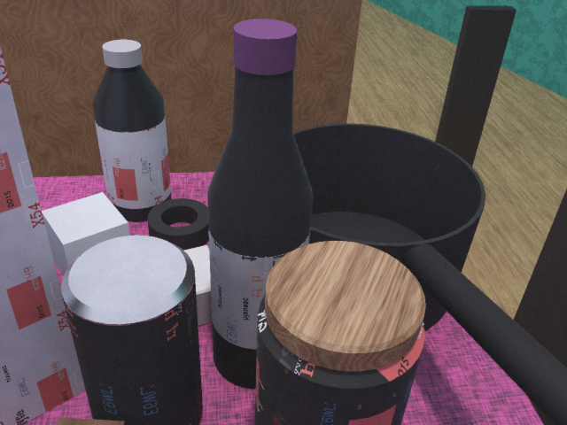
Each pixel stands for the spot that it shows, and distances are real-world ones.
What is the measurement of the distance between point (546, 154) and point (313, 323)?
8.090 feet

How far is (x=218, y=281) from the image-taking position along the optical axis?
334 mm

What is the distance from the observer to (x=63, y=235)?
41.9cm

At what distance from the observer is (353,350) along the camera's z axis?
225 millimetres

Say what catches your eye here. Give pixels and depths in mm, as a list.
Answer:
- can [136, 330]: 266 mm
- bottle [254, 193]: 291 mm

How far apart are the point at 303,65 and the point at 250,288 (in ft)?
1.803

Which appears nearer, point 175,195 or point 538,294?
point 175,195

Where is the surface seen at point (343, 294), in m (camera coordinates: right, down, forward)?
(0.026, 0.036, 0.249)

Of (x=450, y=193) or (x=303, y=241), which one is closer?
(x=303, y=241)

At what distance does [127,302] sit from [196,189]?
1.013ft

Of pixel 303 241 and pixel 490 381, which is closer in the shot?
pixel 303 241

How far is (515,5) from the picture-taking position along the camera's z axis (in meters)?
3.079

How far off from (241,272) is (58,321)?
0.111m

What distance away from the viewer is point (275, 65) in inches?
10.32

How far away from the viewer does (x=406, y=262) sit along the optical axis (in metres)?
0.359

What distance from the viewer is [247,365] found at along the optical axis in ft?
1.189

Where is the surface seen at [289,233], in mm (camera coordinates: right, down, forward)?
(3, 11, 306)

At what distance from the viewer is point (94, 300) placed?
10.52 inches
